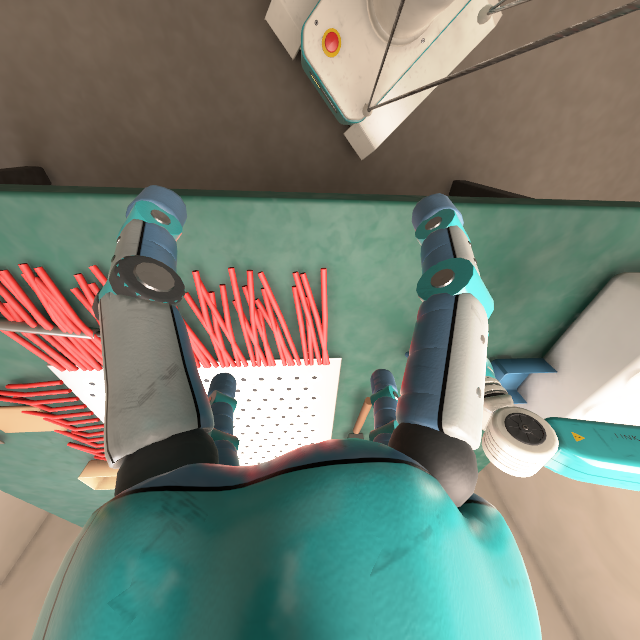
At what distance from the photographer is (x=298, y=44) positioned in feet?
2.159

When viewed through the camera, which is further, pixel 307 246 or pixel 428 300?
pixel 307 246

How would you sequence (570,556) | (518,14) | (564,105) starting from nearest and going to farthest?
(518,14)
(564,105)
(570,556)

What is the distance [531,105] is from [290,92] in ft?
2.837

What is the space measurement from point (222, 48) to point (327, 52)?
1.283 ft

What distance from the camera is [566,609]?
62.40 inches

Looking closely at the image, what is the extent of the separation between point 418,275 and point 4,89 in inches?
54.64

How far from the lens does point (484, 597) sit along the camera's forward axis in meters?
0.029

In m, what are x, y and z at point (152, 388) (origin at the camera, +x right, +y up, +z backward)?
(-0.030, -0.012, -0.043)

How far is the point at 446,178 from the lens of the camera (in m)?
0.983

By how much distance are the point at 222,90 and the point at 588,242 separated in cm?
106.9

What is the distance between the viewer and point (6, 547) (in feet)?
5.387

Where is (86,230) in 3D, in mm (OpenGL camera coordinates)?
(-331, 127, -336)

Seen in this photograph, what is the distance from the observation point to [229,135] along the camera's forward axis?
85.7cm

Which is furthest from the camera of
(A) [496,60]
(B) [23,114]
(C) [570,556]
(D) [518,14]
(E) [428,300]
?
(C) [570,556]

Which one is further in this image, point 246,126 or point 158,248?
point 246,126

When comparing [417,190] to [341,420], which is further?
[417,190]

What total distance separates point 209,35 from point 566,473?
129.4cm

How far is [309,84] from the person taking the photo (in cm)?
78.9

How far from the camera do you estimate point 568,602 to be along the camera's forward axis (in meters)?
1.573

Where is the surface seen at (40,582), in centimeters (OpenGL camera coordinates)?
(-191.3, -179.6, -162.4)

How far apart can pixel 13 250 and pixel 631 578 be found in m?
2.739

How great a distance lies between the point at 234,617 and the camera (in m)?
0.023
